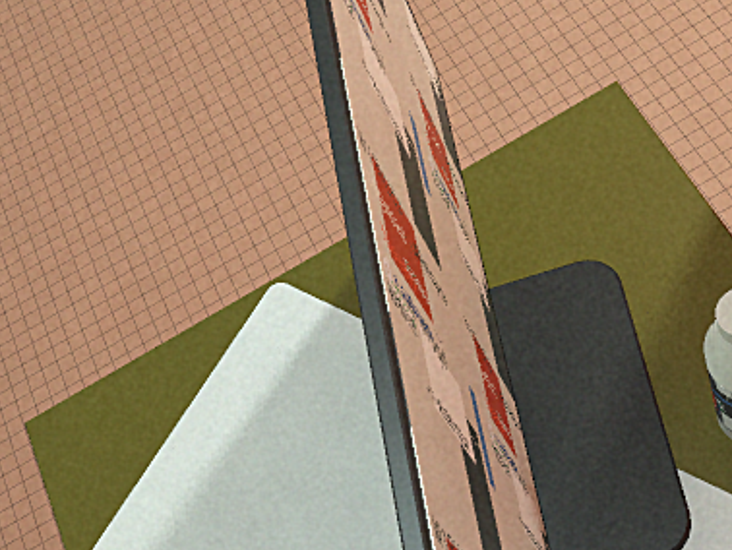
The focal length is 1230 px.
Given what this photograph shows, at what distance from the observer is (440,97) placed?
842mm

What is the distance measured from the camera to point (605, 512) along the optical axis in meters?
0.758

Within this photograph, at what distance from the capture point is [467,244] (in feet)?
2.417

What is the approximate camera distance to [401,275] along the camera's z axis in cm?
48.4

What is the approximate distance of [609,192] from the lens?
0.881 m

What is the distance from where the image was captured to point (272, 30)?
92.05 inches

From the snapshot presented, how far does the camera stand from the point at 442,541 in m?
0.405
